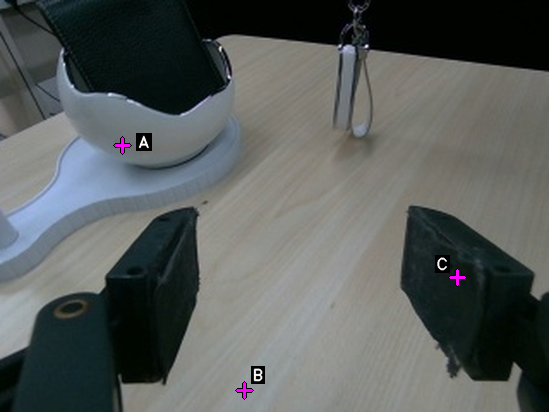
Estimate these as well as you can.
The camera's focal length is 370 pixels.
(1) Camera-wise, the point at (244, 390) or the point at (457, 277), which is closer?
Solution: point at (457, 277)
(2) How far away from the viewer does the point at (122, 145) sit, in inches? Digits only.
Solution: 10.5
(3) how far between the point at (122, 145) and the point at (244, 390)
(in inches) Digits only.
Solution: 7.3
